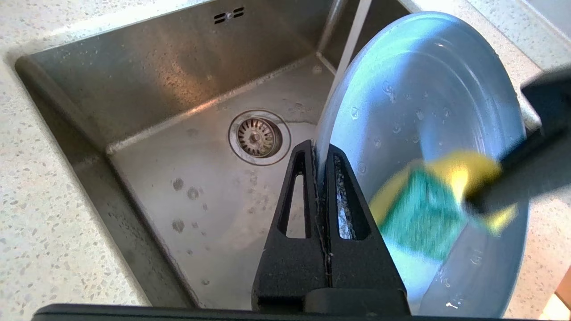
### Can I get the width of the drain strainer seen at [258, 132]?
Probably around 11.4 centimetres.

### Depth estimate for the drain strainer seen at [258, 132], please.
It's roughly 54.3 centimetres from the lens.

